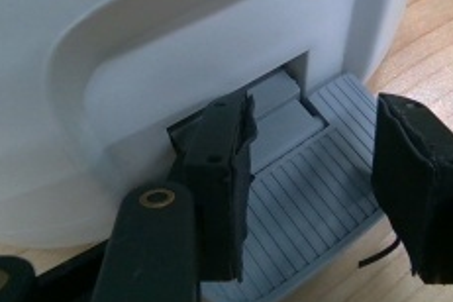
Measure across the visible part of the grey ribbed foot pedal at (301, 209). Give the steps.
True span ≈ 5.5 cm
Edges: (280, 298), (333, 80)
Apparent span = sqrt((333 - 280)^2 + (298 - 80)^2) = 224 px
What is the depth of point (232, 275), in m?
0.075
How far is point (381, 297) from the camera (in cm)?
10.4
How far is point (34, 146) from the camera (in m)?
0.068
